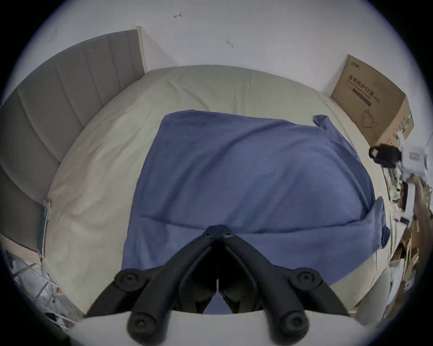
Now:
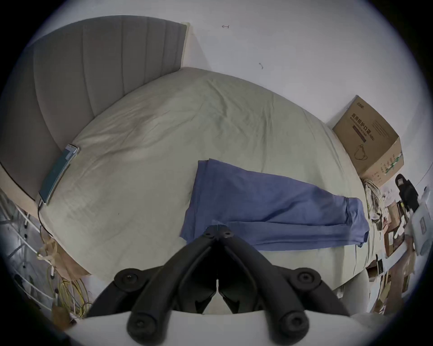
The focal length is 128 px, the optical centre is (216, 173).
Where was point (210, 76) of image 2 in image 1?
[173, 73]
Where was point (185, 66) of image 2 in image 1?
[149, 70]
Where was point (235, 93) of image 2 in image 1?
[199, 84]
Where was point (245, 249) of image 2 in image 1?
on the gripper
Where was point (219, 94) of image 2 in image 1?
[177, 91]
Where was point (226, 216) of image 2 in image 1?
hidden
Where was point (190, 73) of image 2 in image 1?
[152, 77]
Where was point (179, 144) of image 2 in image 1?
[116, 180]
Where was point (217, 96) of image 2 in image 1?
[173, 95]
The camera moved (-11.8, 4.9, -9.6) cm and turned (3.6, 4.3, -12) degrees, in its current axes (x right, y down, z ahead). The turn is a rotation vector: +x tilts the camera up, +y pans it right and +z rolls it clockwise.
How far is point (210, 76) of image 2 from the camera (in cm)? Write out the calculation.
Match in image 1: (173, 73)
Lens distortion: too large to triangulate
Depth ≈ 65.0 cm
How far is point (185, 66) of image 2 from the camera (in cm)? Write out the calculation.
Match in image 1: (149, 70)
Lens distortion: too large to triangulate
Depth ≈ 75.2 cm
